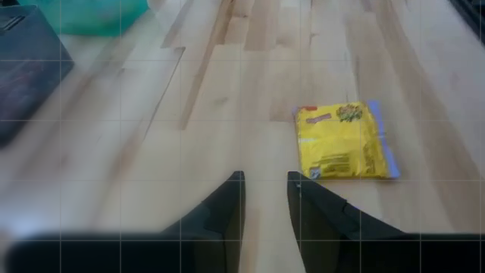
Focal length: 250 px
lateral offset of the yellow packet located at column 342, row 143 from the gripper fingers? 7.1 centimetres to the right
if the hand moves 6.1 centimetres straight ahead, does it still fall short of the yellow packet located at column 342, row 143 Yep
